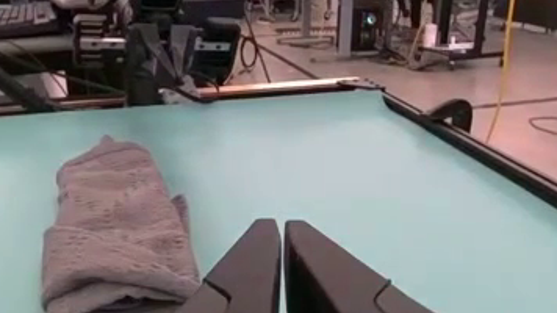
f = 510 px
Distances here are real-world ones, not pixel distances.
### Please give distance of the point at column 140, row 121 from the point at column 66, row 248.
0.393 m

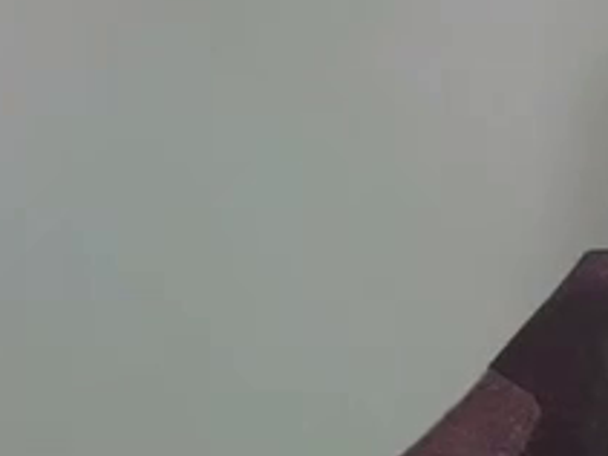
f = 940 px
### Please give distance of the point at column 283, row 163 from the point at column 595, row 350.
0.233 m

